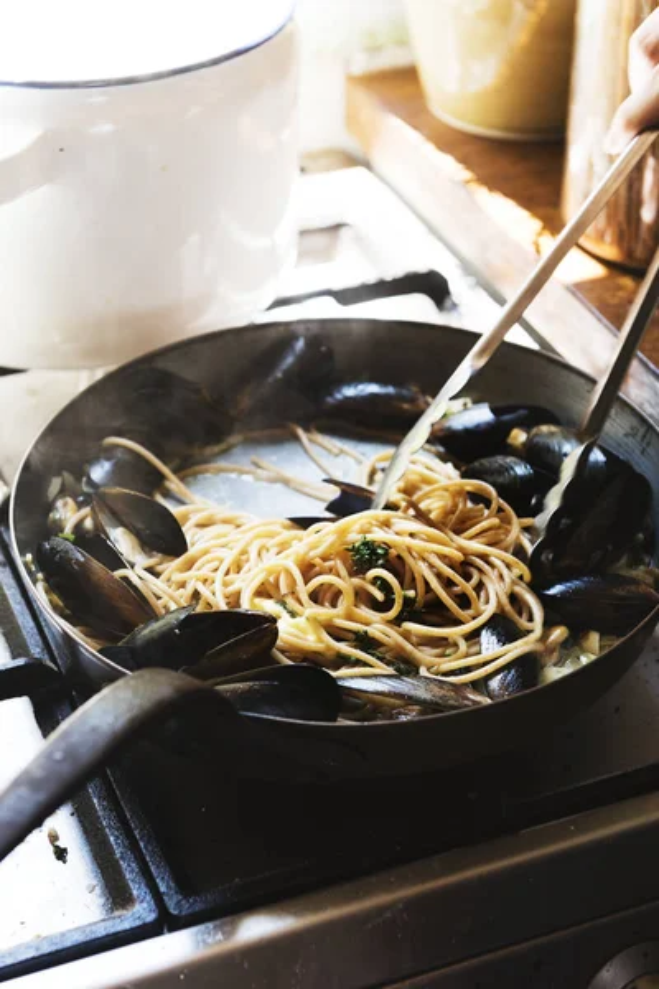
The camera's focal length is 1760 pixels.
Q: I'm curious how long the spaghetti at x=361, y=572 is. Report lengths in m.
A: 0.206
Q: Estimate the physical length of the open mussel shell at x=196, y=642 from the picture. Report lengths in m.
A: 0.068
